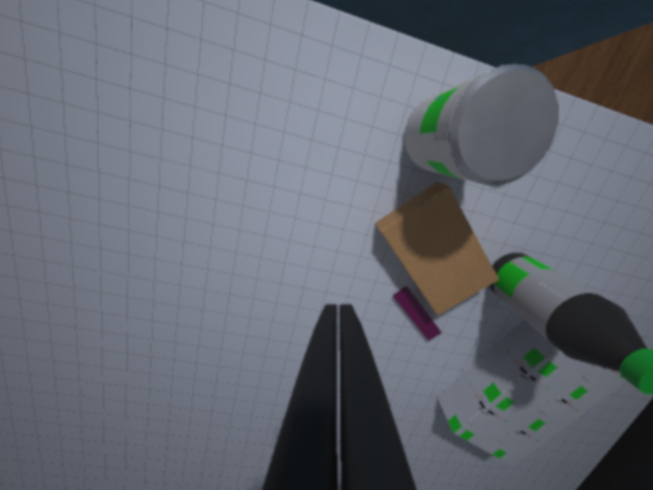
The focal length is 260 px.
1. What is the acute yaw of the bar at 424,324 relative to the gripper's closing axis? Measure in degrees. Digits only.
53
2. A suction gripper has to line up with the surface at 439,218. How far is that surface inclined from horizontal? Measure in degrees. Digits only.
0
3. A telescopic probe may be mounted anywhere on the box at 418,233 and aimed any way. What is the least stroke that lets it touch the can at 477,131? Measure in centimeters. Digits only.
1.2
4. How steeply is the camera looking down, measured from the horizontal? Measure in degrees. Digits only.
69
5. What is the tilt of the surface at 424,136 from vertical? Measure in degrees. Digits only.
0
